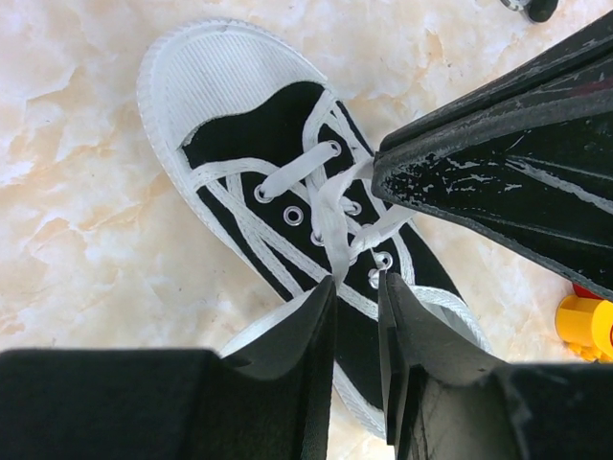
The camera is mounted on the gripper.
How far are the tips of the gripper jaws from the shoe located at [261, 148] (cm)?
I estimate 8.0 cm.
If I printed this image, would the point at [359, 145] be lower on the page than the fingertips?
No.
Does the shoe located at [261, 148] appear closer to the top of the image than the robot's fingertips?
Yes.
